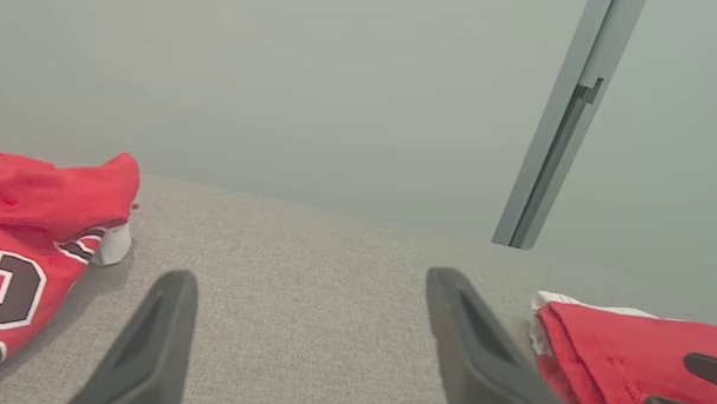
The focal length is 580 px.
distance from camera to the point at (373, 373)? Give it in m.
0.303 m
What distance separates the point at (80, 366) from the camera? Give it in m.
0.261 m
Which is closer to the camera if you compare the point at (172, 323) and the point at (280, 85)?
the point at (172, 323)
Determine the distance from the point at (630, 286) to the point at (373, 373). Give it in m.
0.310 m
